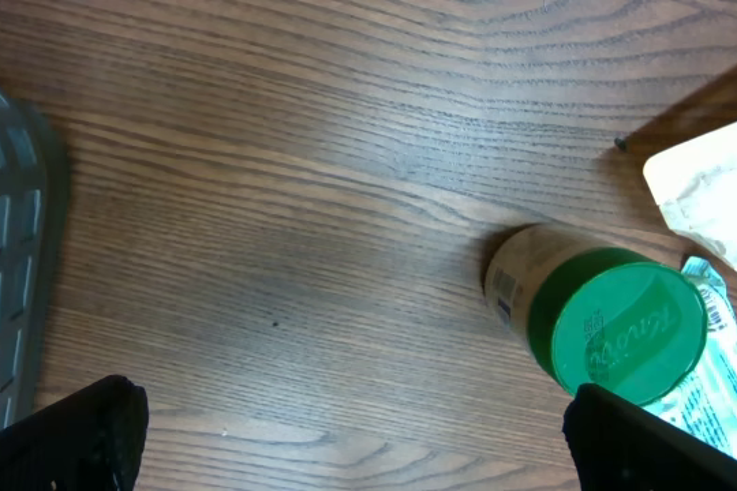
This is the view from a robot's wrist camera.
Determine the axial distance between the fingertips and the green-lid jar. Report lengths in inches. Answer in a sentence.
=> That'd be 3.0 in.
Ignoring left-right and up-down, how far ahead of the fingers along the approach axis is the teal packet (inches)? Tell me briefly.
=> Around 4.5 in forward.
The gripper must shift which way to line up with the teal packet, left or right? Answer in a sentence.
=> It's right for the teal packet.
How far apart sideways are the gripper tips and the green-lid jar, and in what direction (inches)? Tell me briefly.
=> Maybe 4.0 in right.
